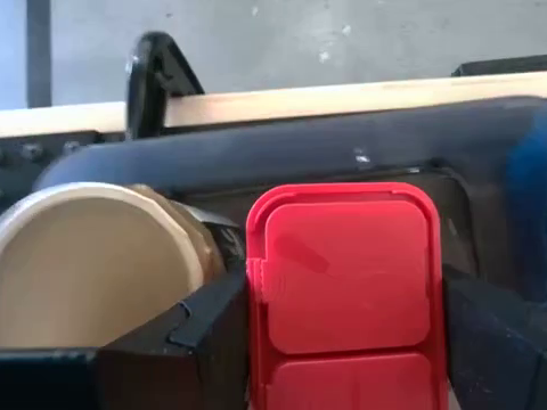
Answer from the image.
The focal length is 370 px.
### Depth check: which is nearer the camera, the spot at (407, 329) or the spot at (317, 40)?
the spot at (407, 329)

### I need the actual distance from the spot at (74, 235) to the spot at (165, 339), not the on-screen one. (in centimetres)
7.2 centimetres

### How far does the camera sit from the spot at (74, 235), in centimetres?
11.9 centimetres

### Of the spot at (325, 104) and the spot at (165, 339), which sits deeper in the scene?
the spot at (325, 104)

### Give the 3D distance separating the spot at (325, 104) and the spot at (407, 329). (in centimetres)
15.7 centimetres

